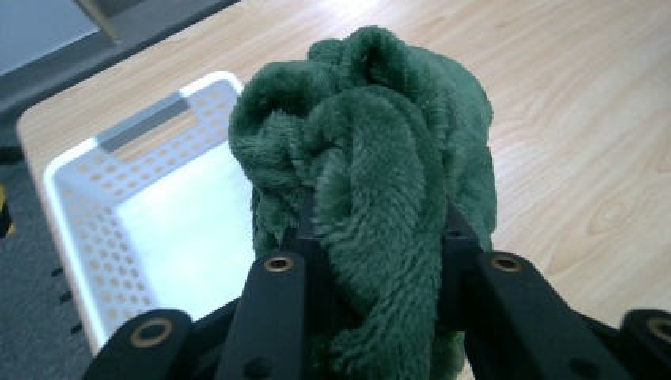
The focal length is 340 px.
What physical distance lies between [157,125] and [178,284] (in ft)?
0.462

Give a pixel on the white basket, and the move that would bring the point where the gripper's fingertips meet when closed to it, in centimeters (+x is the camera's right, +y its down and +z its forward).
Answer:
(102, 206), offset (-22.6, 0.8, 20.3)

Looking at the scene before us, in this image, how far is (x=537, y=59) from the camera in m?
0.379

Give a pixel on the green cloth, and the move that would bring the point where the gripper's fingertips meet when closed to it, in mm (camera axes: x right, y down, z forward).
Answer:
(372, 149), offset (-2, -16, -39)

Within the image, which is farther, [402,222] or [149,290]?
[149,290]

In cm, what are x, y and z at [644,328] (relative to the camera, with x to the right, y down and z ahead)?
(5.1, 2.3, 5.6)

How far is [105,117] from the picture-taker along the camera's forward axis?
387mm

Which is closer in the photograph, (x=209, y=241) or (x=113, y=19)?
(x=209, y=241)

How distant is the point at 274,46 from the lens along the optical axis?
16.21 inches

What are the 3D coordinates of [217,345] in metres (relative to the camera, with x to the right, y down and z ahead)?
(-0.023, 0.031, 0.067)

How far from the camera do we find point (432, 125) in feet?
0.309

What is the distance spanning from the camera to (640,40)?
14.99 inches

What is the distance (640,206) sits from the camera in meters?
0.305

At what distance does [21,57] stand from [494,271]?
65.31 inches

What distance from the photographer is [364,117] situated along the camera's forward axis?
0.256ft

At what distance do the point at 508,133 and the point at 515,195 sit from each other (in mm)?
68

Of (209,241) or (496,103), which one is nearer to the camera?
(209,241)

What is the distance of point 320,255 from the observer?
0.245 ft

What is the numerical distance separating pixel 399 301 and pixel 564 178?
328mm
